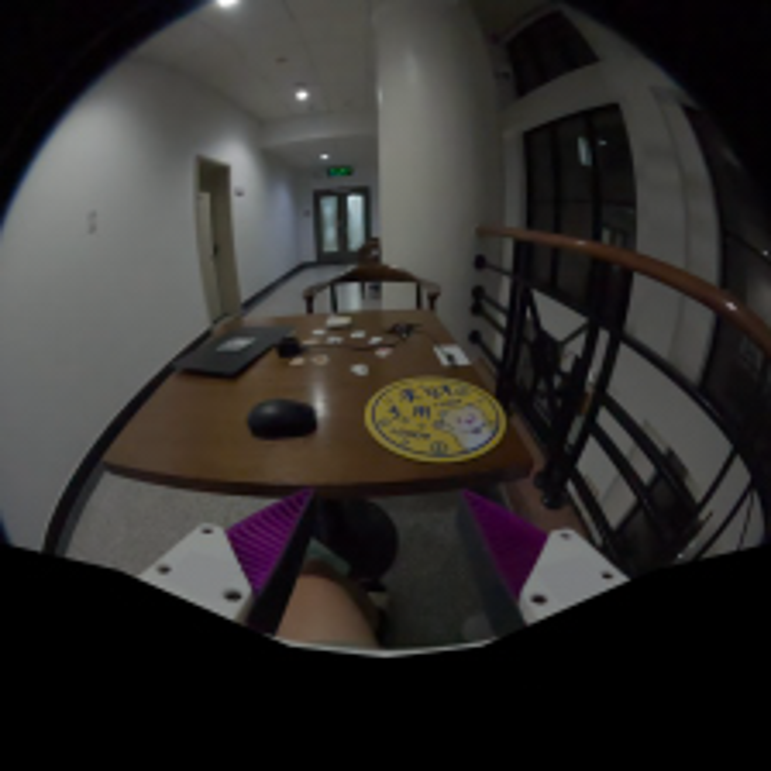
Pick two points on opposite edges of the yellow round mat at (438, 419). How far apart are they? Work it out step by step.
Physical size: about 21.4 cm
Endpoints: (366, 419), (504, 419)
Apparent size = 504 - 366 = 138 px
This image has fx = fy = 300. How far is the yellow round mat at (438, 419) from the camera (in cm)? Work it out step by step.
Depth = focal length * physical size / apparent size = 300 * 21.4 / 138 = 46.5 cm
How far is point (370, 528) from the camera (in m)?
1.060
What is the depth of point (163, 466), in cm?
34.7
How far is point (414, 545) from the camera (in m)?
0.988
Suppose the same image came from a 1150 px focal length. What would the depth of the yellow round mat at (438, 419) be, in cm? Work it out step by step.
Depth = focal length * physical size / apparent size = 1150 * 21.4 / 138 = 178.3 cm
